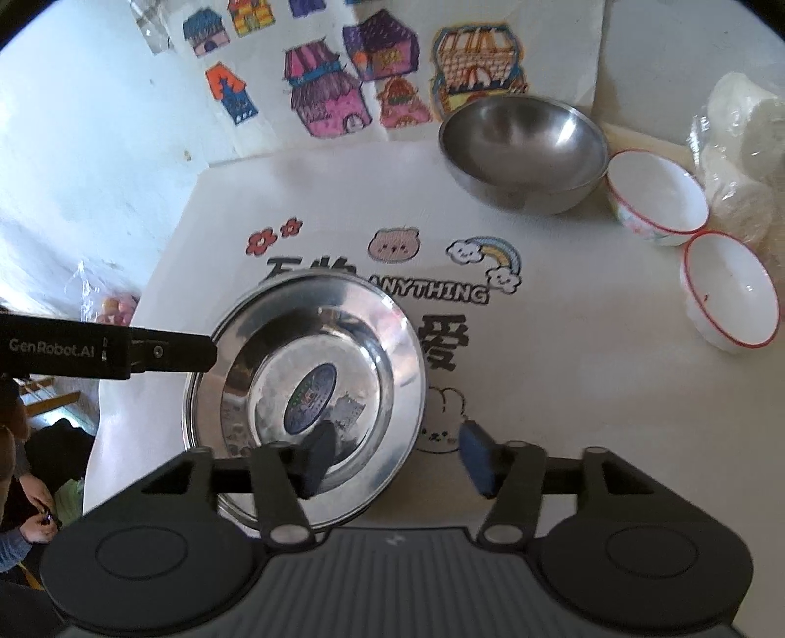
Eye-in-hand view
Please compute the straight-line distance between the small blue sticker at (310, 393) and the big metal bowl at (523, 152).
0.238 metres

Tell me how long the small blue sticker at (310, 393) is, end to end.
0.053 metres

